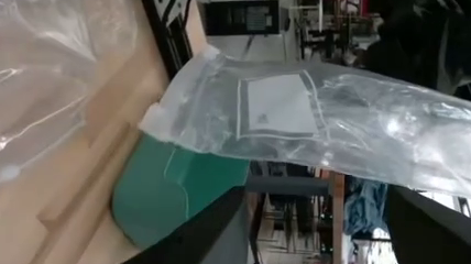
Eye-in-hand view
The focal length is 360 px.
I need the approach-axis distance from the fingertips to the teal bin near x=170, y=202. 0.288 m or so.
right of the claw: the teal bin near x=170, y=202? nope
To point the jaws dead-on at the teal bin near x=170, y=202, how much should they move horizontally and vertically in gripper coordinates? Move 0.145 m left and 0.166 m down.
